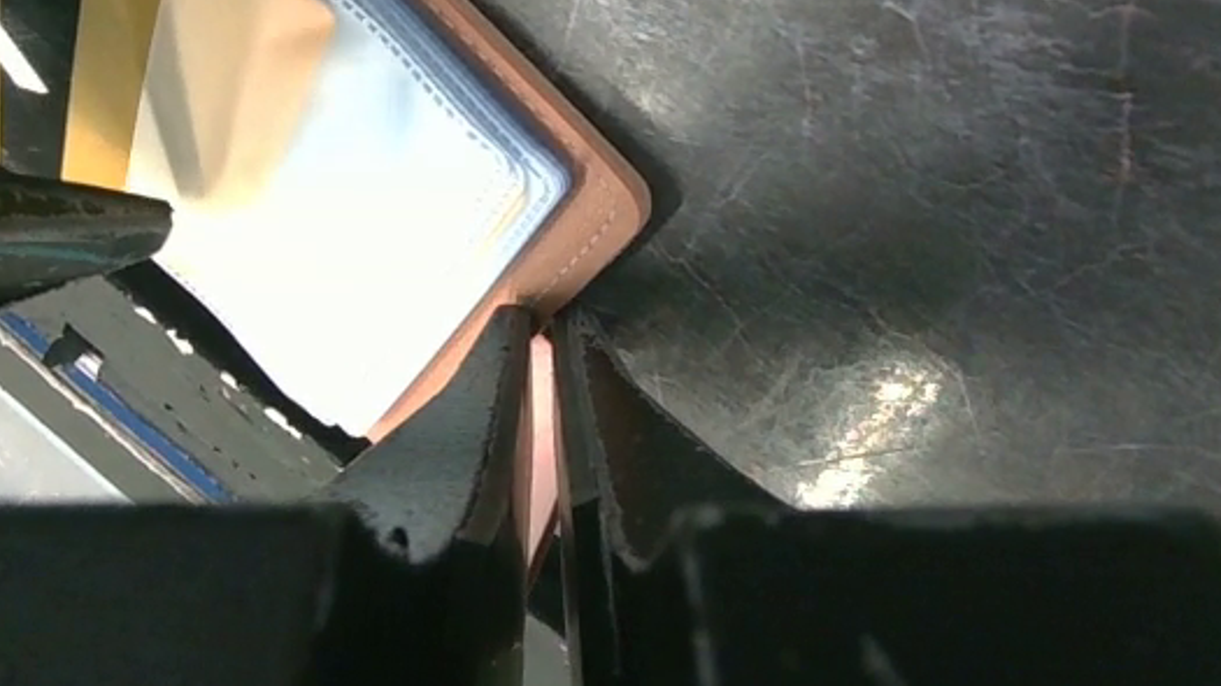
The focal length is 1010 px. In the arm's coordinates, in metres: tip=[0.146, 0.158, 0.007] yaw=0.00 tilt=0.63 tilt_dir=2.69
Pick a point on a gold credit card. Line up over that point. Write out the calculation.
Gold credit card: at (143, 40)
Where the gripper would land: (558, 311)
Offset right in the image: about -0.062 m
Offset up in the image: about 0.035 m
Image right, in the arm's axes = (cos(yaw), sin(yaw)) = (cos(0.00), sin(0.00)) = (1.000, 0.000)
Image up, in the arm's axes = (-sin(yaw), cos(yaw)) = (0.000, 1.000)
Move = offset right * image right + offset up * image up = -0.062 * (1.000, 0.000) + 0.035 * (0.000, 1.000) = (-0.062, 0.035) m
Target = tip + move = (0.146, 0.158) + (-0.062, 0.035) = (0.084, 0.193) m
Distance to move = sqrt((-0.062)^2 + 0.035^2) = 0.071 m
Lined up before the move (within 0.02 m)? 0.071 >= 0.02, so no
